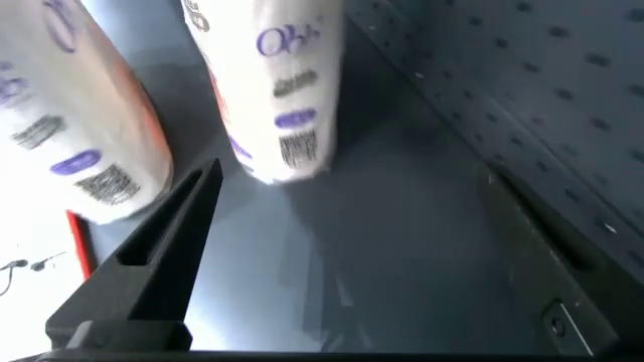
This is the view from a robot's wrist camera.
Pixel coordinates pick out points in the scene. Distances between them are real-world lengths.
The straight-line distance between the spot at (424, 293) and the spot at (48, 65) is 24 centimetres.
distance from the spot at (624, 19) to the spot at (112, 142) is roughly 27 centimetres
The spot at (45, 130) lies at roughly 17 centimetres from the camera.
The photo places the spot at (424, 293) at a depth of 21 centimetres.
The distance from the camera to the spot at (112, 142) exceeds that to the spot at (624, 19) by 5 centimetres.
